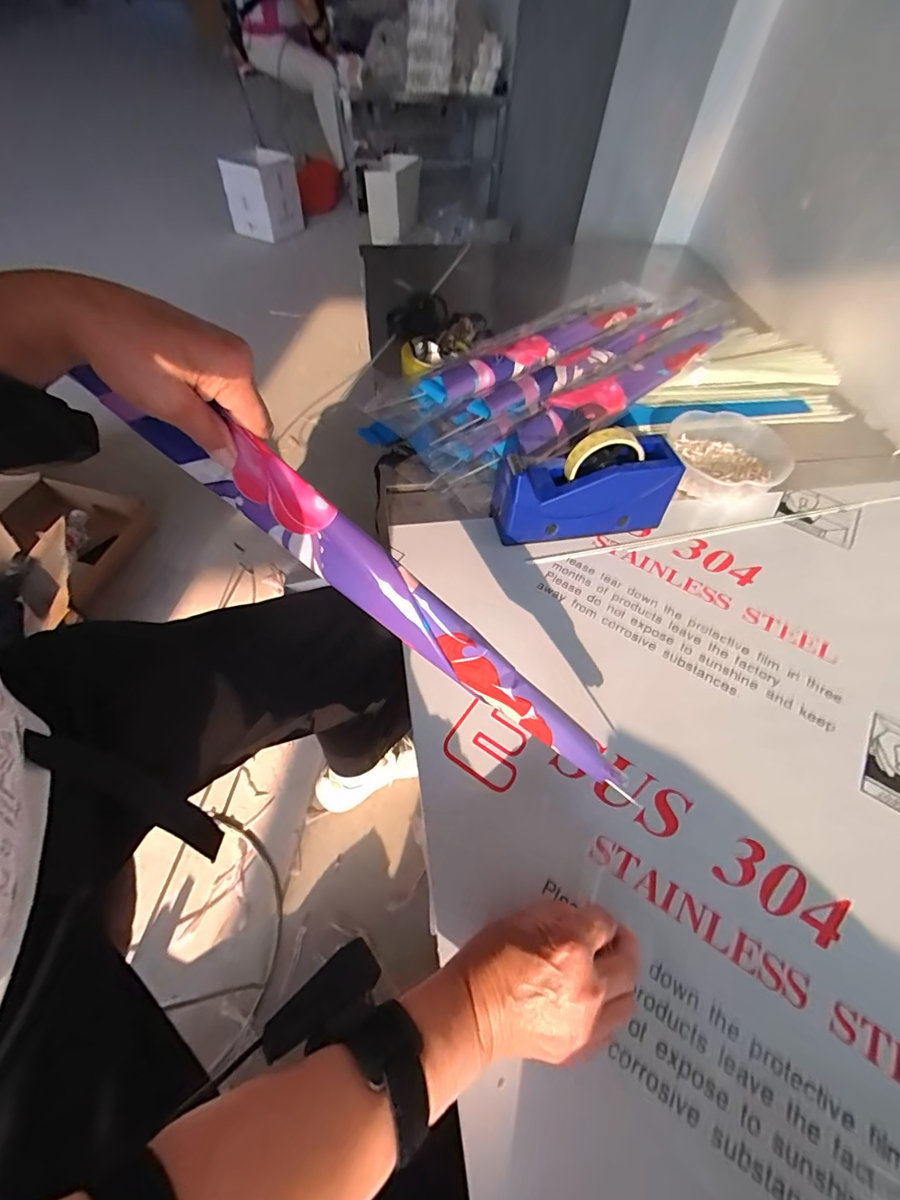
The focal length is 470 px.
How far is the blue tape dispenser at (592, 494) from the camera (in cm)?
54.6
